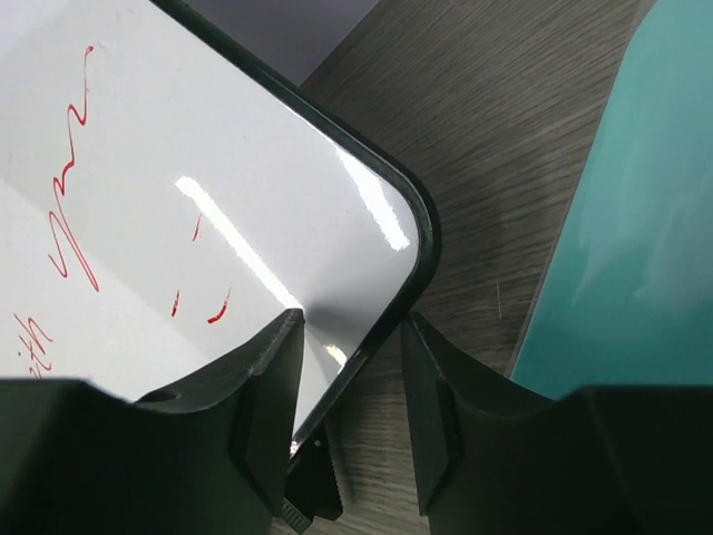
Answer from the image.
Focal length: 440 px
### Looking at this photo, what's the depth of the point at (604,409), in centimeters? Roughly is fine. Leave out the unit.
3

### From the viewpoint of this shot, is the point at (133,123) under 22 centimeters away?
yep

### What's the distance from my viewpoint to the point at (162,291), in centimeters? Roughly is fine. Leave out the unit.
18

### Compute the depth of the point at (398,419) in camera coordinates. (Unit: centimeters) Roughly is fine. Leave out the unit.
18

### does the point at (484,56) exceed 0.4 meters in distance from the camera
nope

